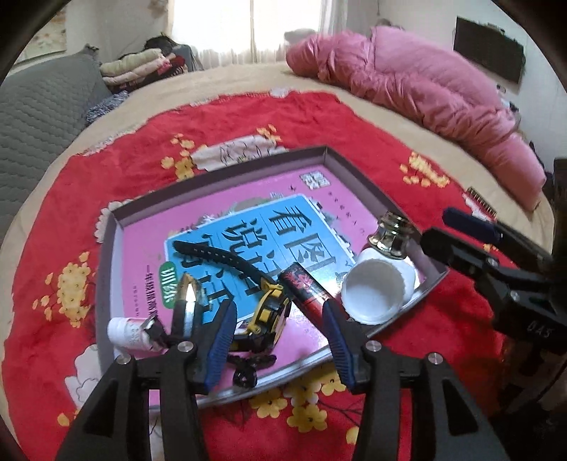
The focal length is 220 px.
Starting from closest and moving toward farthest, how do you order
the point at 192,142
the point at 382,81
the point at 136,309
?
the point at 136,309, the point at 192,142, the point at 382,81

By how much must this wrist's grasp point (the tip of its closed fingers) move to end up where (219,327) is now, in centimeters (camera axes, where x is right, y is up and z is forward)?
(-2.7, 0.0, -4.1)

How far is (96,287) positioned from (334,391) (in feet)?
0.732

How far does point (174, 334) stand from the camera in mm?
132

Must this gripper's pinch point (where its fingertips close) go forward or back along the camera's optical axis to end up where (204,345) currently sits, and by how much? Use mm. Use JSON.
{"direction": "back", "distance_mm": 53}

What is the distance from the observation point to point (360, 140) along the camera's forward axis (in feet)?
1.175

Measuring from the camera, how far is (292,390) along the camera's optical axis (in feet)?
0.455

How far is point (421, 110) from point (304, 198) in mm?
590

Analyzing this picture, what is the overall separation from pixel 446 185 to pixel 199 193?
38.6 centimetres

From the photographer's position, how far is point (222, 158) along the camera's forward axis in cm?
30.2

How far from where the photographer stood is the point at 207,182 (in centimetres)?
24.3

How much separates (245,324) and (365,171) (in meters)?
0.269

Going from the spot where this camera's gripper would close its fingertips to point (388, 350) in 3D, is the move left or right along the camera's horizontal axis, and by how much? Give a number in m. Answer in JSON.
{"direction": "right", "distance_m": 0.042}

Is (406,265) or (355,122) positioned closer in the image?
(406,265)

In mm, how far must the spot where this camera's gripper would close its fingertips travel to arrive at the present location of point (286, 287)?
44

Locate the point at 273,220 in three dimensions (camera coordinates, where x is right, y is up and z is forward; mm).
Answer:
(-8, 29, 227)

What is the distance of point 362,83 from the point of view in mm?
559

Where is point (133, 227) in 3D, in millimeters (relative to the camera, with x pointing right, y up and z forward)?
(-181, 25, 221)

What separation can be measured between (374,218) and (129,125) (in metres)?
0.695

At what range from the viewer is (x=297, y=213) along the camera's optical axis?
0.764 feet

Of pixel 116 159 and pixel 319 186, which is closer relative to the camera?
pixel 319 186

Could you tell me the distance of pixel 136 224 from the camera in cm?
22.4

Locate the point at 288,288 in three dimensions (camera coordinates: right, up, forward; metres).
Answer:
(0.006, -0.033, 0.173)

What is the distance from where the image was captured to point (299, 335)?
15.8 cm

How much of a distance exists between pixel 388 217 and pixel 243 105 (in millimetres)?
458

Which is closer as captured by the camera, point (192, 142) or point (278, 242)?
point (278, 242)

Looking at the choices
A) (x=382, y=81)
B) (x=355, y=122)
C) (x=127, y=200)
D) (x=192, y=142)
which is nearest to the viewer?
(x=127, y=200)
